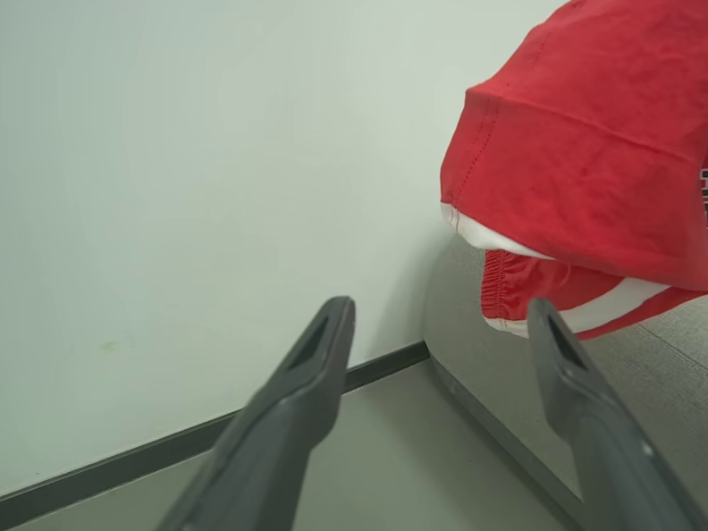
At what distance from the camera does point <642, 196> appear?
I'd say 0.17 m.
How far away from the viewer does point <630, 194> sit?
Point <630, 194> sits about 0.17 m away.
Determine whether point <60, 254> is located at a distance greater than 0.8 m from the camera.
No.
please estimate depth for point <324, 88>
Depth: 0.47 m.
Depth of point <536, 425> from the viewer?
Somewhere near 0.47 m.
